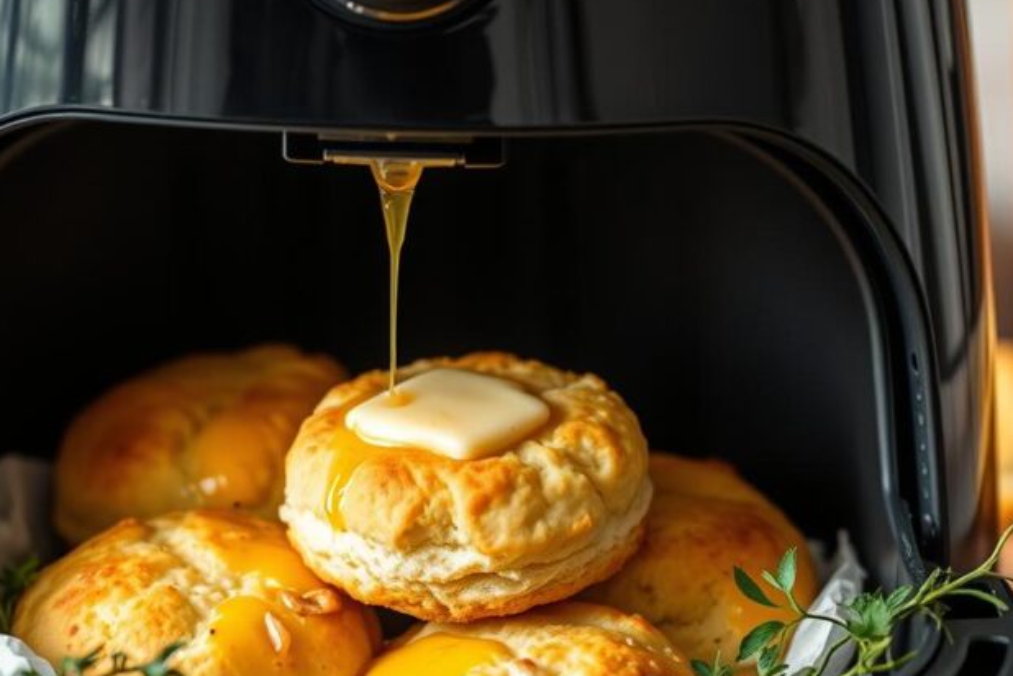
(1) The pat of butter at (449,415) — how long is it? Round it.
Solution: ~0.04 metres
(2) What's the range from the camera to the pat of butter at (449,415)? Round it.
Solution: ~0.66 metres
